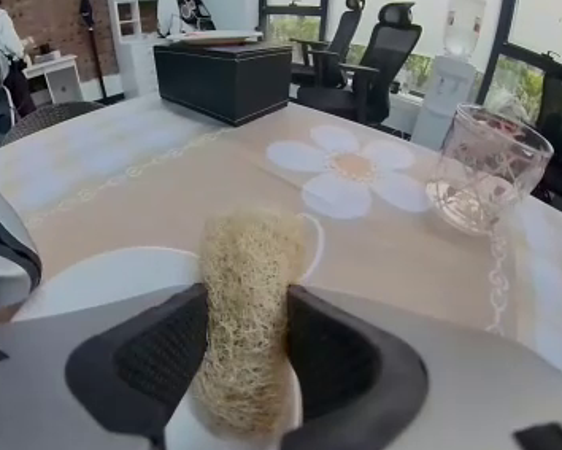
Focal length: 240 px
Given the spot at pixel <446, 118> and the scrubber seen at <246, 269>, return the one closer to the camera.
scrubber seen at <246, 269>
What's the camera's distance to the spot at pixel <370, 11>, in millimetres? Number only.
1642
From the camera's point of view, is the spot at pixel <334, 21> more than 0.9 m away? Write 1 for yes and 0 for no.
1
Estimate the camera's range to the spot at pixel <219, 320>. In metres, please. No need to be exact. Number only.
0.10
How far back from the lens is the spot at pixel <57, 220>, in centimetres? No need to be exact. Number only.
15
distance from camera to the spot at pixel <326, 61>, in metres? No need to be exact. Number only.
1.47
